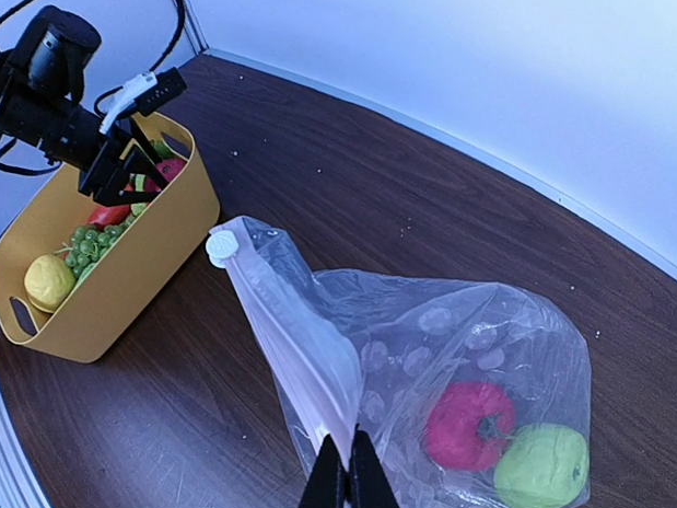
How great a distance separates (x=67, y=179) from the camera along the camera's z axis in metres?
0.41

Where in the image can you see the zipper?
[282,327]

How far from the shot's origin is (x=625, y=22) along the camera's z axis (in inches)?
8.66

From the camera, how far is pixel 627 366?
29.7 centimetres

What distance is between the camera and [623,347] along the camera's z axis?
307 millimetres

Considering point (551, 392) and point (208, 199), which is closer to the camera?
point (551, 392)

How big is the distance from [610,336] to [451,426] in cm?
20.7

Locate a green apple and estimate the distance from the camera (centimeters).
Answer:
(541, 466), 23.6 centimeters

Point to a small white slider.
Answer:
[221, 249]

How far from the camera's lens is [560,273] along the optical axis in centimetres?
36.1

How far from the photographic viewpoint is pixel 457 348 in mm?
321

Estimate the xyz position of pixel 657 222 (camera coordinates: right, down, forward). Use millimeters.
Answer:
(387, -37, 332)

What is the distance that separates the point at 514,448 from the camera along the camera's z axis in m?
0.26

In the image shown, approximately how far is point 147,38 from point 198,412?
0.75 metres

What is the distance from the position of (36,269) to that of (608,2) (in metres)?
0.70

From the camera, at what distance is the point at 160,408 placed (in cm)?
34.5

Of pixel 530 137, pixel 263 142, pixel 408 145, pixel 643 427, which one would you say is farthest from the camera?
pixel 263 142

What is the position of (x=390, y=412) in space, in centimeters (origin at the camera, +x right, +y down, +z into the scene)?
(4.5, 13.7, 30.1)

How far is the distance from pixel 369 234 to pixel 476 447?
25.1 cm

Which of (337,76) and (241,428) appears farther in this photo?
(337,76)
